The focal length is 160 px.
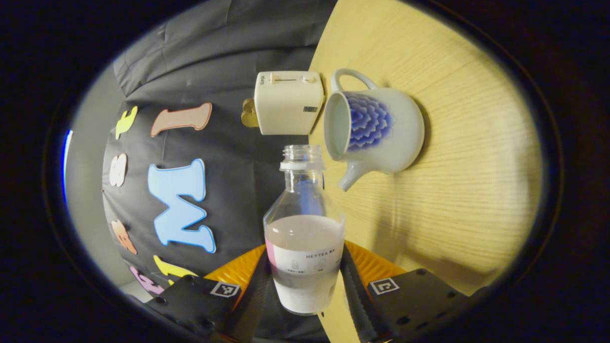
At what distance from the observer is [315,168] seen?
10.5 centimetres

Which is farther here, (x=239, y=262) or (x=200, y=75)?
(x=200, y=75)

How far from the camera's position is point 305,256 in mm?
87

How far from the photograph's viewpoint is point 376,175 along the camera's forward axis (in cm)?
20.5

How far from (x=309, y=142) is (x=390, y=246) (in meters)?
0.455

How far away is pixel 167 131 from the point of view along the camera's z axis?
463 millimetres

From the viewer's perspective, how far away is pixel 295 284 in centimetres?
9.0

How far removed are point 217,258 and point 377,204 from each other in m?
0.564

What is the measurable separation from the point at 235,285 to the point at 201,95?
0.760 meters

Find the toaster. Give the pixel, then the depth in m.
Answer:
[287,102], 0.318 m

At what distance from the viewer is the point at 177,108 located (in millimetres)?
486

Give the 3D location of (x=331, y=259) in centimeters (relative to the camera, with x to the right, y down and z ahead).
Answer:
(1.9, 6.9, 9.4)

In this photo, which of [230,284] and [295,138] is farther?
[295,138]

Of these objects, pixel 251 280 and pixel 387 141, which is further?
pixel 387 141

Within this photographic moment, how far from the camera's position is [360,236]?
0.243 meters

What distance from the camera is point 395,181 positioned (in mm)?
166

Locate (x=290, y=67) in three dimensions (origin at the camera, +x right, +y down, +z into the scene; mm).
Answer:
(-60, -536, 571)

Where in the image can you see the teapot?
(374, 130)

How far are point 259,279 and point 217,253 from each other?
51.0 centimetres
